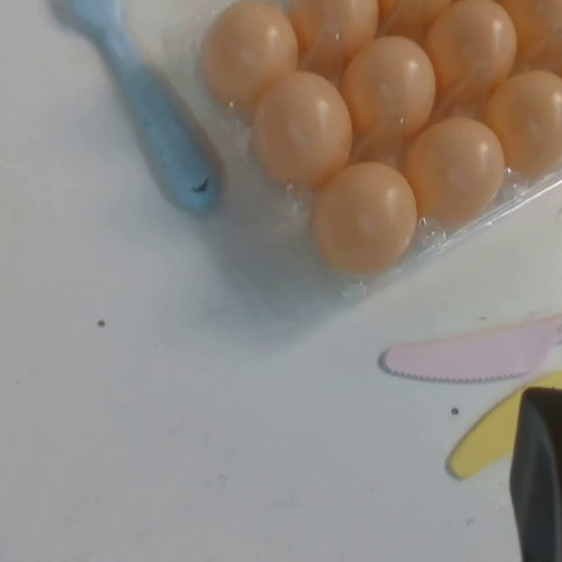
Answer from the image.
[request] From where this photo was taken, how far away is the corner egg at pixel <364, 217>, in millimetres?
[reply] 283 millimetres.
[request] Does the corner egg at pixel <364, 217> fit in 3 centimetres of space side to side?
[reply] No.
